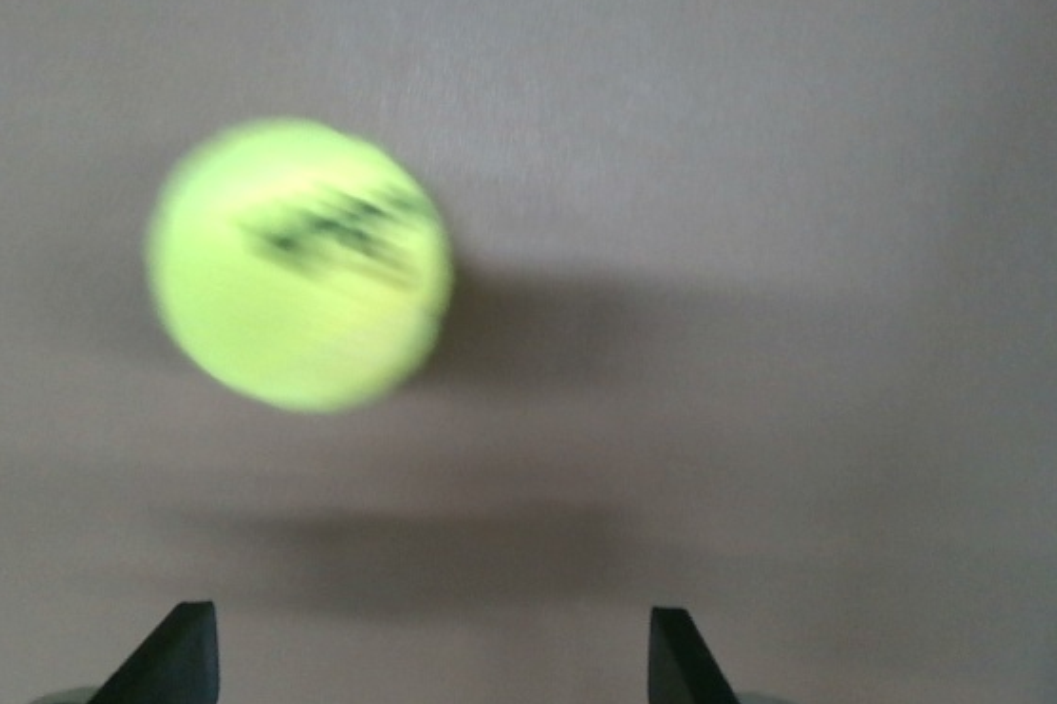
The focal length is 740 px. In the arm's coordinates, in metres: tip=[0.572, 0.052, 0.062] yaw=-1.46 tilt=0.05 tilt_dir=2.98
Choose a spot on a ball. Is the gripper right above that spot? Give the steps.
Ball: at (298, 264)
Where the gripper would land: (454, 517)
Error right in the picture ≈ -0.032 m
Error up in the picture ≈ 0.079 m
Picture right, in the arm's axes = (cos(yaw), sin(yaw)) = (cos(-1.46), sin(-1.46)) = (0.111, -0.994)
Picture up, in the arm's axes = (-sin(yaw), cos(yaw)) = (0.994, 0.111)
Move = error right * picture right + error up * picture up = -0.032 * (0.111, -0.994) + 0.079 * (0.994, 0.111) = (0.075, 0.041) m
New position = tip + move = (0.572, 0.052) + (0.075, 0.041) = (0.647, 0.093) m
Distance to move = sqrt(0.075^2 + 0.041^2) = 0.085 m
Lined up (within 0.02 m)? 0.085 >= 0.02, so no
